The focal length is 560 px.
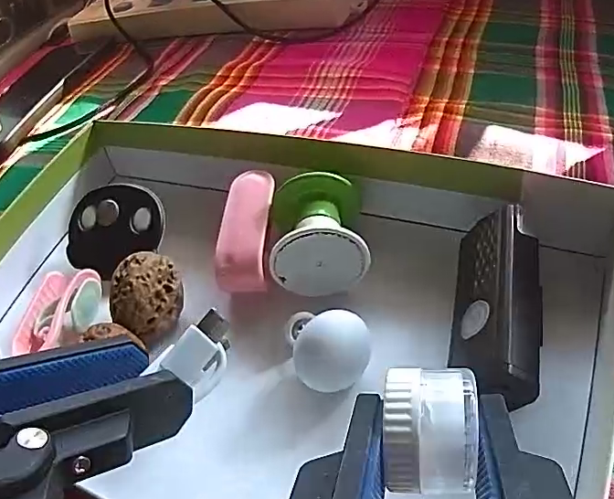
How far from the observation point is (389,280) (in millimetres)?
202

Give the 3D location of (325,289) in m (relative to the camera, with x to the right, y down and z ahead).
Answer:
(0.006, 0.014, 0.197)

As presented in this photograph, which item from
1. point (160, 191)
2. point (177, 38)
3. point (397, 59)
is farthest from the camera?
point (177, 38)

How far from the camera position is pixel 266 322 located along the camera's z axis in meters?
0.20

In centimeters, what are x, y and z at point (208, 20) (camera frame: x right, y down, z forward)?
(-8.0, -17.0, 39.7)

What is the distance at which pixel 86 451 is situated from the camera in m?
0.11

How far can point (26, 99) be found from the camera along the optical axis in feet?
1.21

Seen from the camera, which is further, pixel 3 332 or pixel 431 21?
pixel 431 21

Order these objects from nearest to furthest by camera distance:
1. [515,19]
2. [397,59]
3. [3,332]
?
[3,332]
[397,59]
[515,19]

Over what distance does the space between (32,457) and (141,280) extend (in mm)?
95

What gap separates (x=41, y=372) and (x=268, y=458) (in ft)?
0.24

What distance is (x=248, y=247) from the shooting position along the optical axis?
197 mm

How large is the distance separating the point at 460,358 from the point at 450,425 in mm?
60

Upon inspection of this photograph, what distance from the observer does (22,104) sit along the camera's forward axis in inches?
14.26

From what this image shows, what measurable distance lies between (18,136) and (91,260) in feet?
0.56

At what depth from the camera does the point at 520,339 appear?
146 mm

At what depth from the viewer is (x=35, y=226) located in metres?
0.24

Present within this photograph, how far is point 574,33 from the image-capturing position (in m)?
0.33

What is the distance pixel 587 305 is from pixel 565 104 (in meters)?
0.14

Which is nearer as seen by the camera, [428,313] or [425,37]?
[428,313]

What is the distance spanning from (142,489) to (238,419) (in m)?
0.04

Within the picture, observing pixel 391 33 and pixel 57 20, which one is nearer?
pixel 391 33

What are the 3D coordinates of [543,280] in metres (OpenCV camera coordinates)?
(0.084, 0.011, 0.188)
